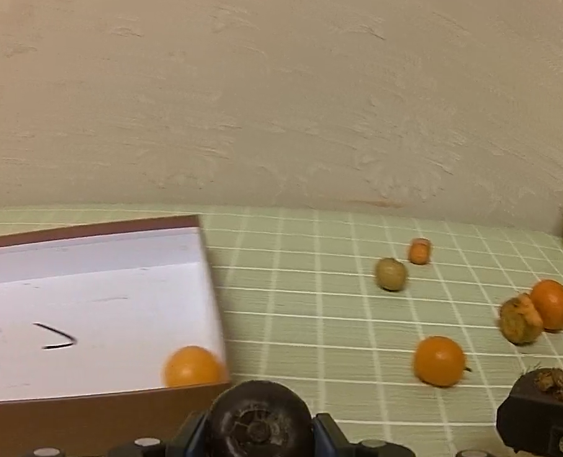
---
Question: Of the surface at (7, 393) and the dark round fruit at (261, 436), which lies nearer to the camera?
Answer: dark round fruit at (261, 436)

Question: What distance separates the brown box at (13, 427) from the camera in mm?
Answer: 185

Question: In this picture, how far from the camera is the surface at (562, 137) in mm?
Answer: 494

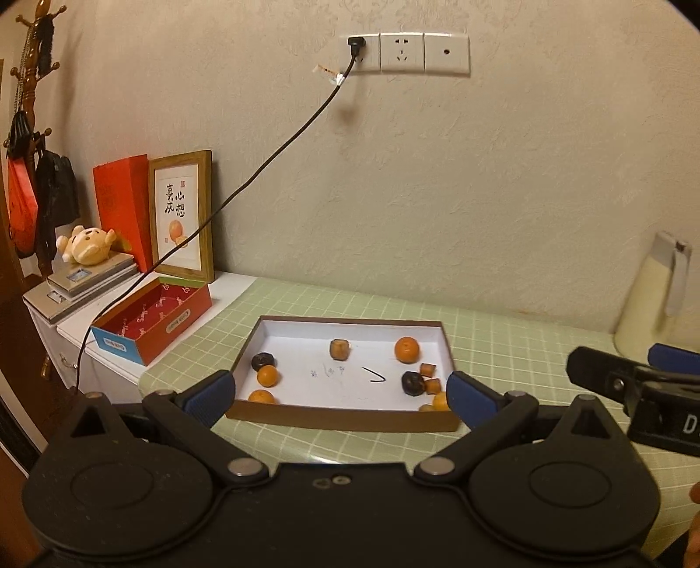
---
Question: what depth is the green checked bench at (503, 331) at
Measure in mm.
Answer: 596

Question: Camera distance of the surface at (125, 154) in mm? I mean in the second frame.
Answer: 830

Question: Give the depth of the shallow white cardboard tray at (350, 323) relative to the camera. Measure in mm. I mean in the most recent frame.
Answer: 570

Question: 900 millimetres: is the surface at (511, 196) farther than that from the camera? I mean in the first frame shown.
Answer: No

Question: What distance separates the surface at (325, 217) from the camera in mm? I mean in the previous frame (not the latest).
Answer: 502

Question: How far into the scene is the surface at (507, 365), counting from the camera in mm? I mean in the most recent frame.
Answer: 508

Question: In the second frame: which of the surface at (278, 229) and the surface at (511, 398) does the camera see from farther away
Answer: surface at (278, 229)

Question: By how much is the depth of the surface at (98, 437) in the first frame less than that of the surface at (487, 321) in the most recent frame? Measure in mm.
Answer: 428

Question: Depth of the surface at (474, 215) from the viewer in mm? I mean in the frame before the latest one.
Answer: 543

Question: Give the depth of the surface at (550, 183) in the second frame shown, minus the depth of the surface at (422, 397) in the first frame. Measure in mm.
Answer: 251

